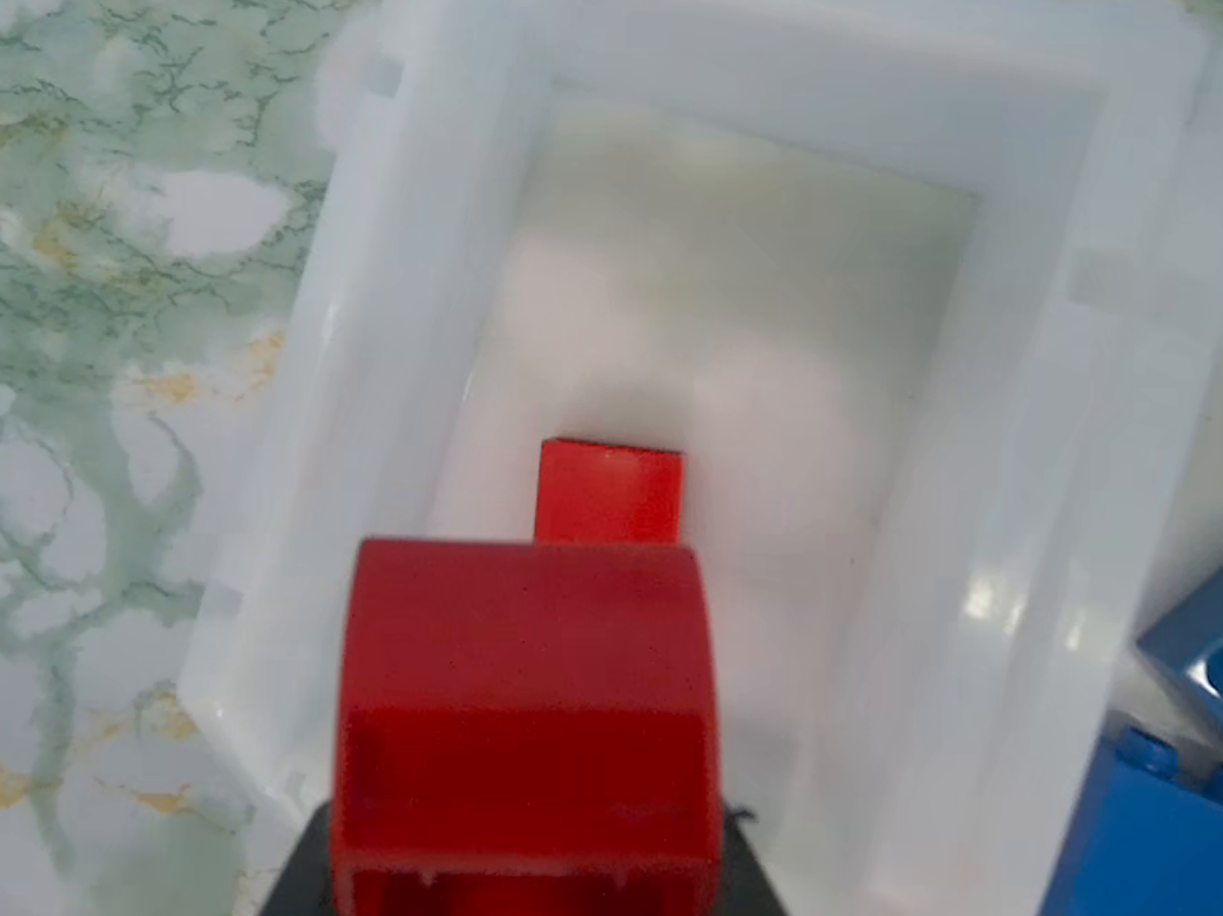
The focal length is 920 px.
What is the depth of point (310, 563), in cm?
17.2
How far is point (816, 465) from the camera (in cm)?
20.7
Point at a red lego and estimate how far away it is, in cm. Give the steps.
Position in the image: (526, 819)
Opposite edges: (331, 841), (719, 847)
Size in the image = sqrt((719 - 331)**2 + (847 - 841)**2) = 388 px
True size ~ 3.1 cm
Depth = focal length * true size / size in the image = 920 * 3.1 / 388 = 7.4 cm
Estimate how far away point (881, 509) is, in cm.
20.2
